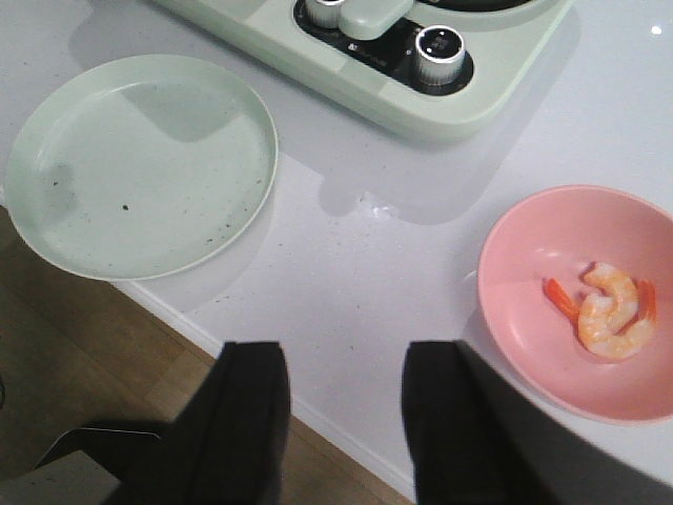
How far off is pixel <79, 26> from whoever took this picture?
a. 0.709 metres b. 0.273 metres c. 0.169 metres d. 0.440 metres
d. 0.440 metres
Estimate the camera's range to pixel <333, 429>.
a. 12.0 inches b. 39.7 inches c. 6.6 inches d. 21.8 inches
a. 12.0 inches
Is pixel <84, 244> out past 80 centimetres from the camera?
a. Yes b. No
b. No
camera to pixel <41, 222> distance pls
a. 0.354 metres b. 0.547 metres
a. 0.354 metres
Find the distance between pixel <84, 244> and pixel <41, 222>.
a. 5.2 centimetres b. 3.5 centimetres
b. 3.5 centimetres
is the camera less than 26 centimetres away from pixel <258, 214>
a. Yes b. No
b. No
